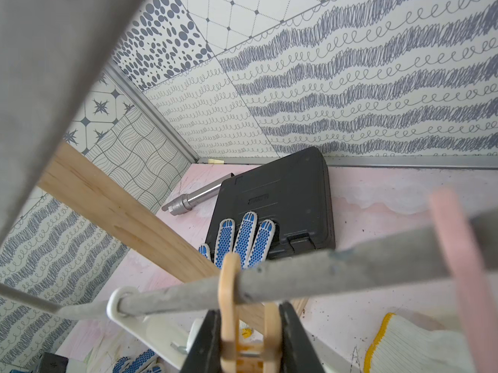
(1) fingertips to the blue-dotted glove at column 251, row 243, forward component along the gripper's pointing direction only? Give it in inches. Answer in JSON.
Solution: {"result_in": 10.5}
